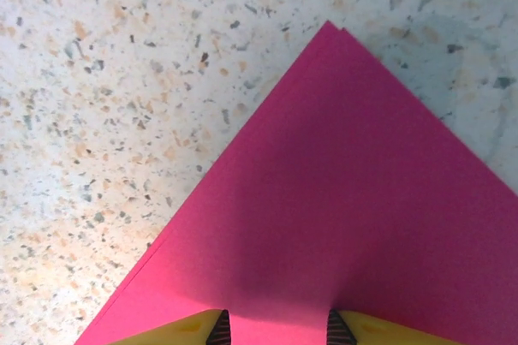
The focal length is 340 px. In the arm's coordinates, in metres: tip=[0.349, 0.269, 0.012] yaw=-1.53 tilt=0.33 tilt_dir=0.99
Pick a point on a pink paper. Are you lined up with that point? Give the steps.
Pink paper: pixel (343, 200)
Going straight down, the gripper lands at: (283, 318)
Error right in the image ≈ 0.015 m
Error up in the image ≈ 0.036 m
Image right, in the arm's axes = (cos(yaw), sin(yaw)) = (cos(-1.53), sin(-1.53)) = (0.041, -0.999)
Image up, in the arm's axes = (-sin(yaw), cos(yaw)) = (0.999, 0.041)
Move = error right × image right + error up × image up = 0.015 × (0.041, -0.999) + 0.036 × (0.999, 0.041) = (0.037, -0.014) m
Target = tip + move = (0.349, 0.269) + (0.037, -0.014) = (0.386, 0.255) m
Length of the move = √(0.037² + (-0.014)²) = 0.040 m
Lined up (within 0.02 m)? 0.040 ≥ 0.02, so no
